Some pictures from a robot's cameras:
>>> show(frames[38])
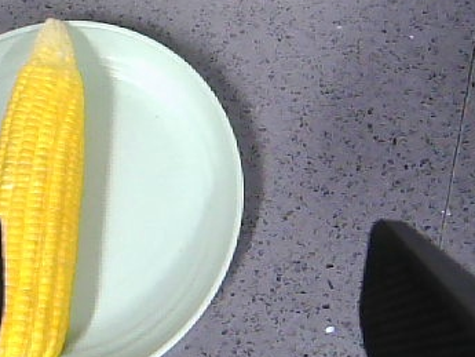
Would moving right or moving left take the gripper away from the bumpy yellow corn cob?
Right
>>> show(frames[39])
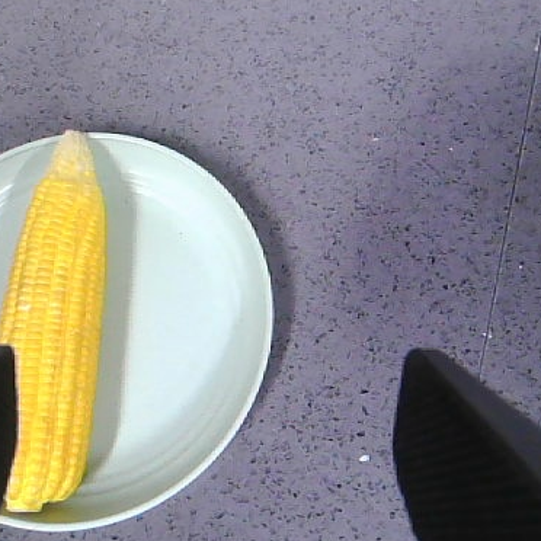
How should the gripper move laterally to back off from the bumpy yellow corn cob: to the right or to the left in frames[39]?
Right
